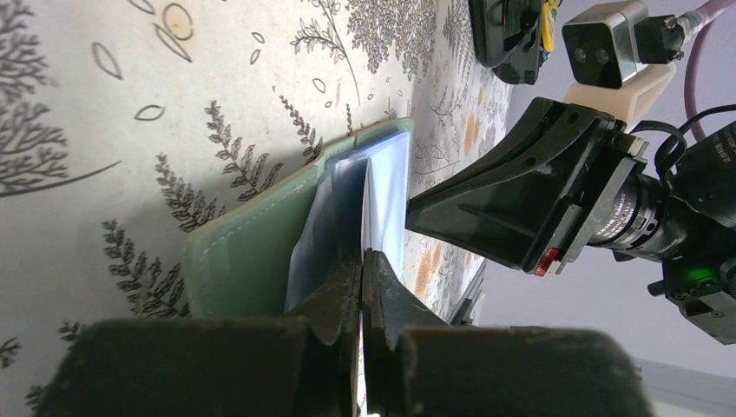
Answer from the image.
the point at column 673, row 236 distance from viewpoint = 24.4 cm.
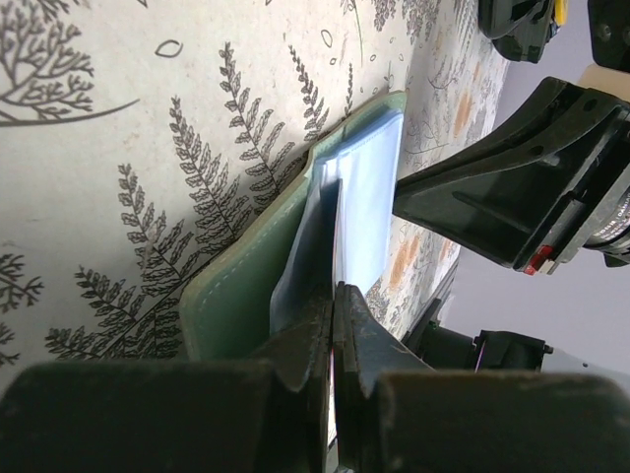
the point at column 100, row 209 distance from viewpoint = 8.1 cm.
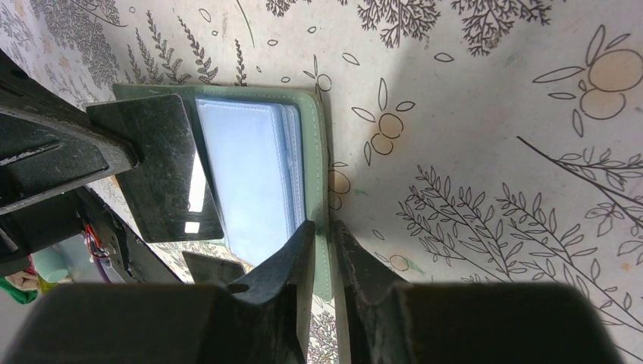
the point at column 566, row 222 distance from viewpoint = 9.5 cm.
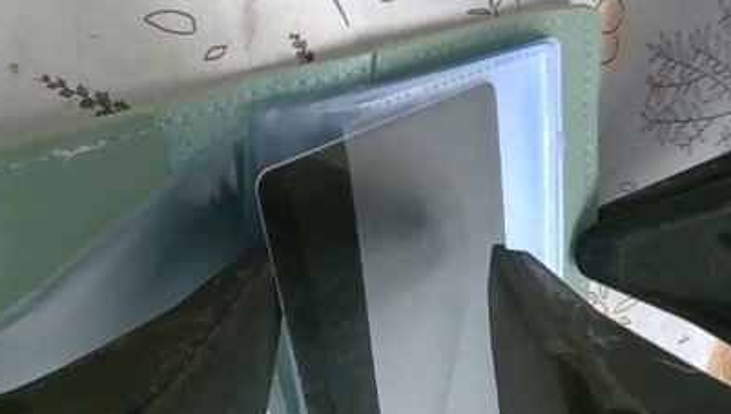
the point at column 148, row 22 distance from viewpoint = 12.9 cm.
